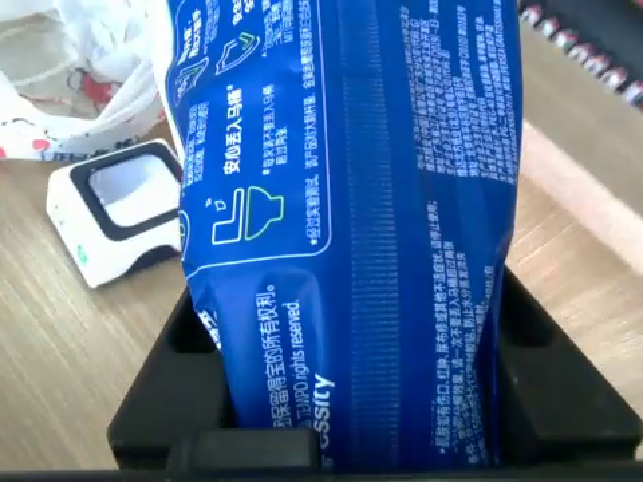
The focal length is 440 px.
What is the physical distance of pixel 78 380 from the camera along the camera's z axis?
1.064ft

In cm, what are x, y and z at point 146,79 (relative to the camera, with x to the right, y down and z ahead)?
(-17.7, -16.4, 43.5)

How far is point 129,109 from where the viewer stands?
0.411m

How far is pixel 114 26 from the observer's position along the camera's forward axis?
49.4 cm

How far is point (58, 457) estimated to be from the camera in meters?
0.293

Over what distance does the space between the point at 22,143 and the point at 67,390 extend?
219 millimetres

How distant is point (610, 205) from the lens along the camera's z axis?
10.49 inches

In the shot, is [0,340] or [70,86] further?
[70,86]

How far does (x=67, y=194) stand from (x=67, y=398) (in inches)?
6.29

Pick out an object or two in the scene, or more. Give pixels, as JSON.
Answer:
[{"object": "blue packet", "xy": [373, 201]}]

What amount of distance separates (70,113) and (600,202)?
0.485 meters

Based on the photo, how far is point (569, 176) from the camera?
10.74 inches

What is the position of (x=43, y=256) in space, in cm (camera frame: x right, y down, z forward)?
(-23.9, 1.3, 36.5)

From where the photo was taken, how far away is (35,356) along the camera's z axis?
32.0cm

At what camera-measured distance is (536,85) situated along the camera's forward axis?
322 millimetres

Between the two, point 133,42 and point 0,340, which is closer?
point 0,340

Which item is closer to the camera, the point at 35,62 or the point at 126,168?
the point at 126,168
